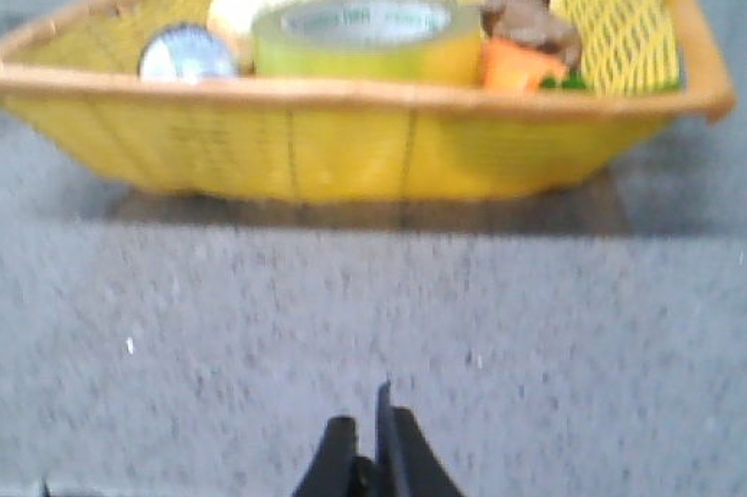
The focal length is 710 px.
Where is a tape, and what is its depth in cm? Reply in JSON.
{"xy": [355, 30], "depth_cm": 39.1}
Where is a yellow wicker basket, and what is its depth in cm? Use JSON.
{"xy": [294, 140], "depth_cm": 27.5}
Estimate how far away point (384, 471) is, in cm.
9.5
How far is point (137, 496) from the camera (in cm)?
18.9
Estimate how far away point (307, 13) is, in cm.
37.4
